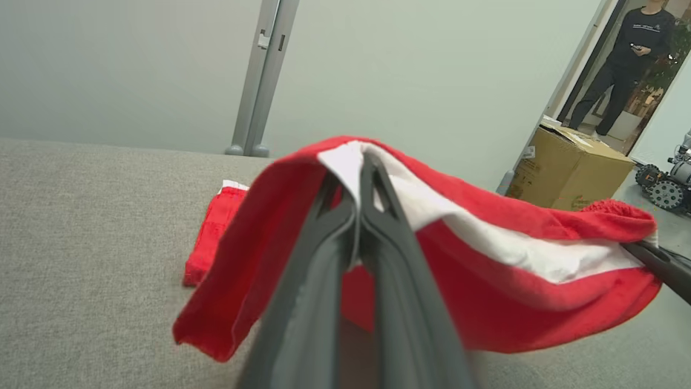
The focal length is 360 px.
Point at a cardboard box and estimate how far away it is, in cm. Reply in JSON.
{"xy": [571, 174], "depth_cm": 110.3}
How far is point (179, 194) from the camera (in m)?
0.347
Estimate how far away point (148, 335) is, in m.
0.217
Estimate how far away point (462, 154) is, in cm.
107.3
